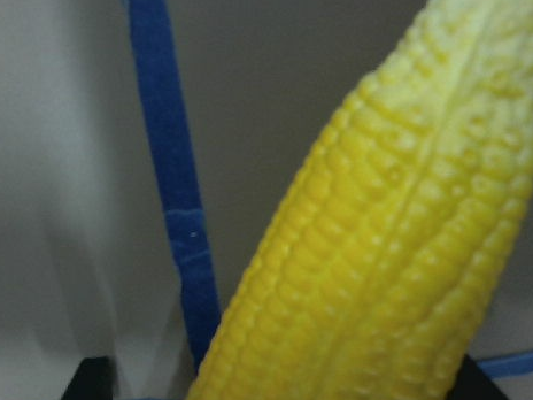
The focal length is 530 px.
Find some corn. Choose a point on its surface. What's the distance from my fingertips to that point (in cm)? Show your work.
Where the fingertips would meet: at (269, 366), depth: about 16.0 cm
Corn: at (356, 310), depth: about 10.1 cm
Ahead = object depth - fingertip depth = 10.1 - 16.0 = -5.9 cm
Right of the fingertips: about 1.2 cm
Down from the fingertips: about -3.2 cm
Straight-line distance = sqrt(ahead^2 + right^2 + down^2) = sqrt((-5.9)^2 + 1.2^2 + (-3.2)^2) = 6.8 cm
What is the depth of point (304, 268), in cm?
10.4
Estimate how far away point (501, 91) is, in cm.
9.2
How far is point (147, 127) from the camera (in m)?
0.132
